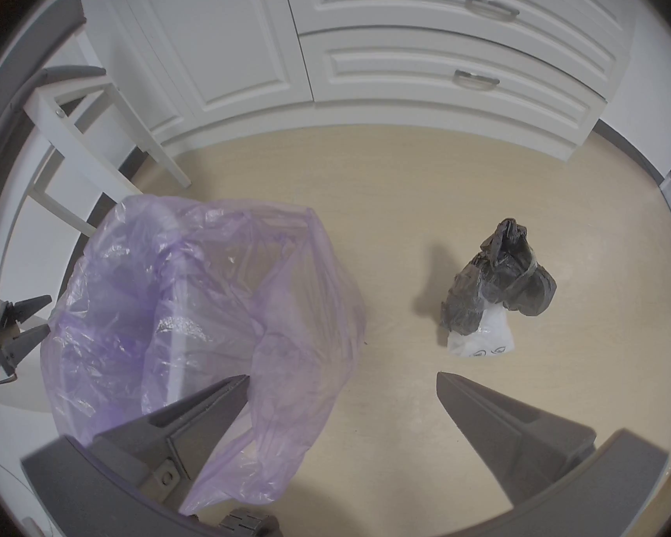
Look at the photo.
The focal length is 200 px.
Of the two, the point at (403, 389) and the point at (308, 202), which is closest to the camera? Use a full sentence.
Answer: Out of the point at (403, 389) and the point at (308, 202), closest to the camera is the point at (403, 389).
How far off is the point at (495, 294) from the point at (477, 123)? Use a full sentence.
Answer: Measured in 3D, the distance from the point at (477, 123) to the point at (495, 294) is 527 millimetres.
What distance is the point at (249, 101) from the camera at? Use a full sentence.
Answer: From the lens, the point at (249, 101) is about 454 millimetres away.
how much further back is the point at (275, 109) compared to the point at (430, 288)
Use a full sentence.
Answer: Taking the point at (430, 288) as the reference, the point at (275, 109) is farther away by 184 millimetres.
